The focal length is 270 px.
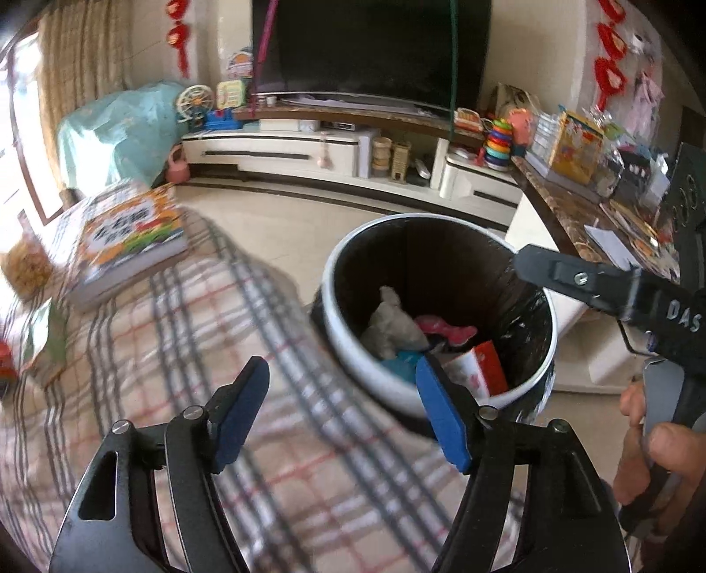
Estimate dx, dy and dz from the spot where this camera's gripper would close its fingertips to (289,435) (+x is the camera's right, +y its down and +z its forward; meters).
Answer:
(-0.029, 0.050, 0.010)

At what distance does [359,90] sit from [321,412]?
1.433 meters

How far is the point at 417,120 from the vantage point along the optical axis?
3.316 ft

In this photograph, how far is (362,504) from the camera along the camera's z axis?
0.116m

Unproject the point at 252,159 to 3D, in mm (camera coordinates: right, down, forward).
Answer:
(-487, -726, 1340)

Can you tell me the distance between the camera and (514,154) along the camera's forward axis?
3.023 feet

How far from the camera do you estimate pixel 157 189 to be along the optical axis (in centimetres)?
31.7

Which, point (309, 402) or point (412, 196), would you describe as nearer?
point (309, 402)

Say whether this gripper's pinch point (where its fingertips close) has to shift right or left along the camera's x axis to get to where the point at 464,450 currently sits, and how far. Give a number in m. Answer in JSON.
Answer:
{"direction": "right", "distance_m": 0.035}

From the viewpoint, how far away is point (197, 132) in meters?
1.357

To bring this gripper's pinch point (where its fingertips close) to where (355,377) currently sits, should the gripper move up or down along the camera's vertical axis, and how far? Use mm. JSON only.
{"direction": "down", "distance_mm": 24}

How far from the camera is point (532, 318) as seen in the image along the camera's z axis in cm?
20.6

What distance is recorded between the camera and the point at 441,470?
0.129m

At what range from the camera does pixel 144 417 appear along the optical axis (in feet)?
0.453

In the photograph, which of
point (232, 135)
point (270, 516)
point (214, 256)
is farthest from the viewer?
point (232, 135)

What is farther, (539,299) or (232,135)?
(232,135)

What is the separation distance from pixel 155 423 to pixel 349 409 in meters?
0.133

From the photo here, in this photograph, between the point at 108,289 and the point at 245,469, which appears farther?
the point at 108,289

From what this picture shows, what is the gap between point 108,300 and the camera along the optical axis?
208mm

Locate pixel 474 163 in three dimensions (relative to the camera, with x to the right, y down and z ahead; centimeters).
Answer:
(60.2, -56.4, 101.4)

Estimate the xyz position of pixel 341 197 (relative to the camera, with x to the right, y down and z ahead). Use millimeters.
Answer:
(10, -471, 1335)

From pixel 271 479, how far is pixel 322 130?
1409mm

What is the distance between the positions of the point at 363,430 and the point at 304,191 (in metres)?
1.405

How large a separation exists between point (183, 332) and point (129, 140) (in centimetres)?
166.8

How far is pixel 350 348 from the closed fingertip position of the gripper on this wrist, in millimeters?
36

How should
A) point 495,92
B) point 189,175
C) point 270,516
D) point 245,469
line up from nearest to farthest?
point 270,516 < point 245,469 < point 495,92 < point 189,175

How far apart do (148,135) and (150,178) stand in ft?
0.920
